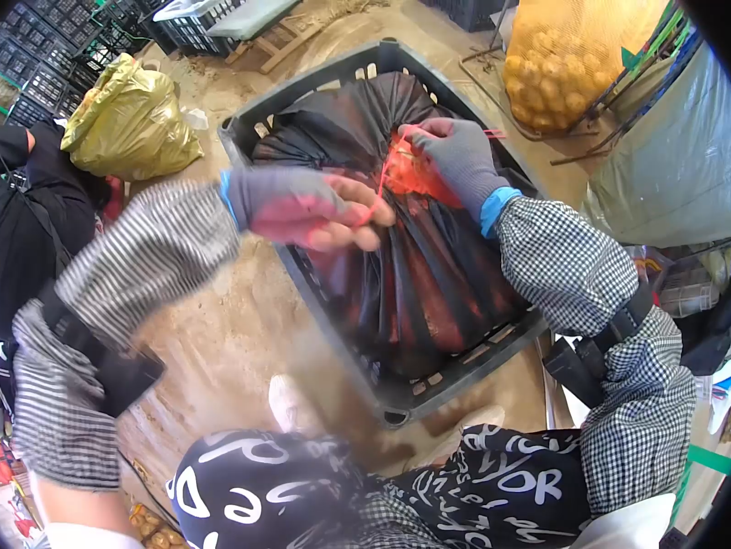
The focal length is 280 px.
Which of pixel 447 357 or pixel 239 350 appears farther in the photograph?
pixel 239 350

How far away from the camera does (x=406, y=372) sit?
13.61 inches

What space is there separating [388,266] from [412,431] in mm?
438

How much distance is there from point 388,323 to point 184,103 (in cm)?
107.8

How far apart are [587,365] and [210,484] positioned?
0.966 feet

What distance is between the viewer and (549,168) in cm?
61.7

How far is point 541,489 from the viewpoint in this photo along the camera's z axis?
153 millimetres

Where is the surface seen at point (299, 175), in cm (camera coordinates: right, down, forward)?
(-5.7, -8.7, 23.2)

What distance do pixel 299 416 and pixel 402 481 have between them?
0.809 feet

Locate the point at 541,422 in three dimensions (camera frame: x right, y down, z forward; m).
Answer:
(0.443, 0.361, 0.529)

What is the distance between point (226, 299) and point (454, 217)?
54.5 cm

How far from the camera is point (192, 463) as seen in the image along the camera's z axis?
13.6cm

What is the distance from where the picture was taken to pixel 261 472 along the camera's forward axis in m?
0.153

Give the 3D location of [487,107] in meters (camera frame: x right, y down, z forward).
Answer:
(0.353, -0.474, 0.643)

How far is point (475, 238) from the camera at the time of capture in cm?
30.3

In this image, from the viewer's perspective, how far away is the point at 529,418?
532 mm

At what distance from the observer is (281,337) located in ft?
1.953

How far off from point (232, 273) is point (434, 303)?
49.6 cm

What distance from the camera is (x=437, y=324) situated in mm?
318
